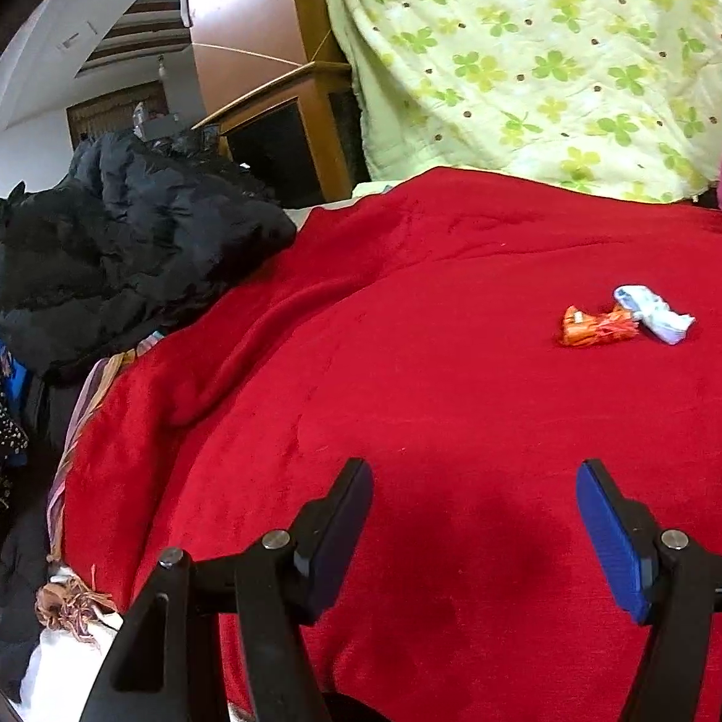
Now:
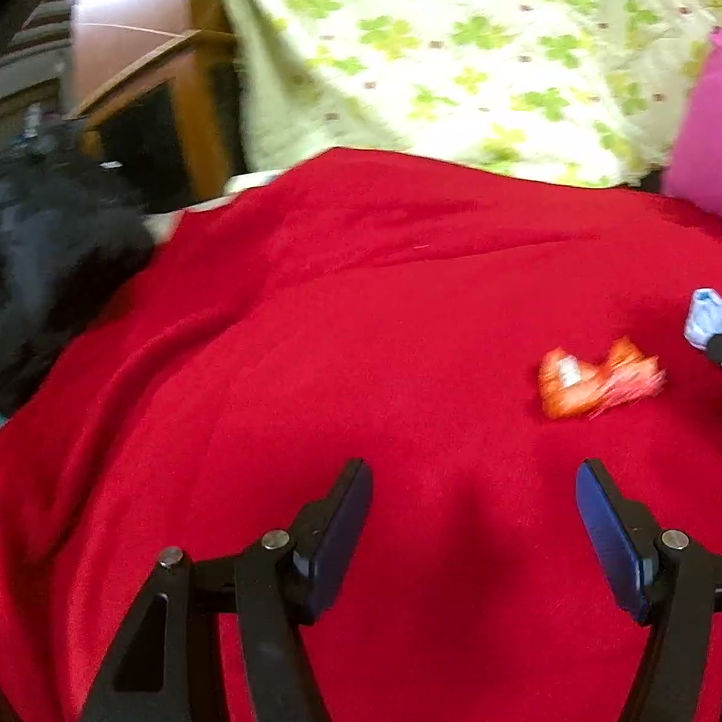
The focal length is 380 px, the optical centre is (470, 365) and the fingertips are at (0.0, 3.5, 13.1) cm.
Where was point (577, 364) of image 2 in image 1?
[582, 313]
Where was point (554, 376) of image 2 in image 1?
[569, 321]
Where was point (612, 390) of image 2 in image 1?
[602, 327]
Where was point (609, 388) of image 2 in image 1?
[600, 326]
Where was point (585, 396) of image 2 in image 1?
[585, 328]
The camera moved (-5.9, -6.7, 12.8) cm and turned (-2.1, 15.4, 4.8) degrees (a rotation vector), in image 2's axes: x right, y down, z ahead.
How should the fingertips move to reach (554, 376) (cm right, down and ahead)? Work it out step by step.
Same point in image 1: (569, 321)
Lens distortion: small
Corrected for the turn = (569, 321) rotated by (2.1, -15.4, -4.8) degrees = (461, 305)
Shift in x = 461 − 554 = -93 px
Pixels from centre = 461 − 470 = -9 px
Depth = (focal length × move right − pixels from centre × move ahead) / shift = (380 × (-5.9) − (-9) × 12.8) / (-93) = (-2242 − (-115.2)) / (-93) = -2126.8 / (-93) = 22.9 cm
Right of the camera = (x − centre x) × depth / focal length = (554 − 470) × 22.9 / 380 = 5.1 cm
Down from the camera = (y − centre y) × depth / focal length = (376 − 365) × 22.9 / 380 = 0.7 cm
Offset = (right, down, depth) − fingertips = (5.1, 0.7, 22.9) − (0.0, 3.5, 13.1) = (5.1, -2.8, 9.8) cm
Is that point where the fingertips would close? no
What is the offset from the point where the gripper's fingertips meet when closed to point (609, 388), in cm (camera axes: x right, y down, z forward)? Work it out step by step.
Same point in image 1: (600, 326)
Lens distortion: small
Corrected for the turn = (600, 326) rotated by (2.1, -15.4, -4.8) degrees = (490, 308)
Shift in x = 490 − 609 = -119 px
Pixels from centre = 490 − 470 = 20 px
Depth = (focal length × move right − pixels from centre × move ahead) / shift = (380 × (-5.9) − 20 × 12.8) / (-119) = (-2242 − 256) / (-119) = -2498 / (-119) = 21.0 cm
Right of the camera ≈ 8.0 cm
Down from the camera ≈ 1.3 cm
Offset = (right, down, depth) − fingertips = (8.0, 1.3, 21.0) − (0.0, 3.5, 13.1) = (8.0, -2.2, 7.9) cm
Is that point where the fingertips would close? no
